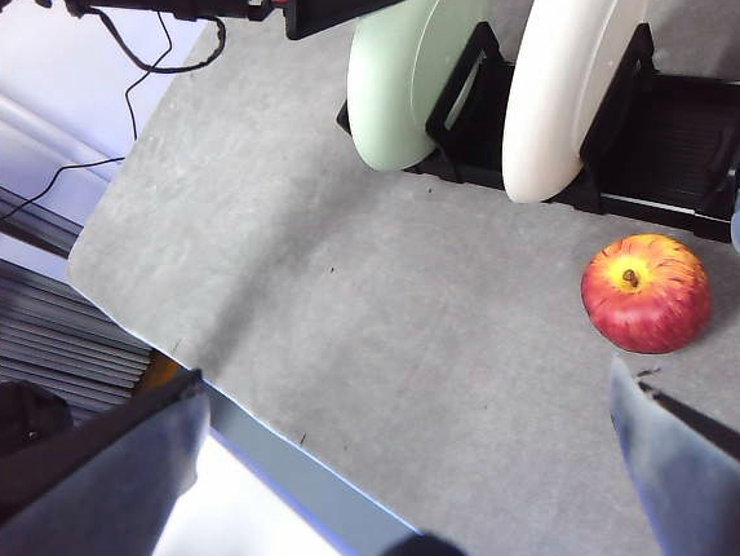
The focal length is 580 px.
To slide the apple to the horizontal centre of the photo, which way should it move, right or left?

left

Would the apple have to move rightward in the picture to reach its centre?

no

